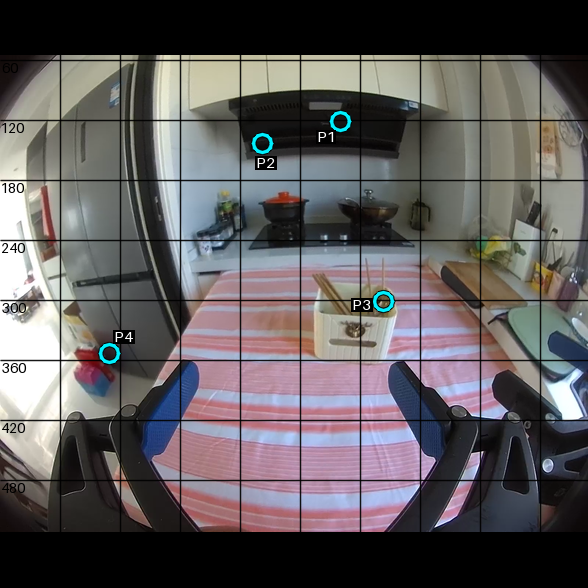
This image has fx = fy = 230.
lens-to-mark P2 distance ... 40.1 inches
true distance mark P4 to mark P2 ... 67.9 inches
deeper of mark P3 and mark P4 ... Mark P4
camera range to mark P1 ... 34.7 inches
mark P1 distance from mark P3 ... 39.5 inches
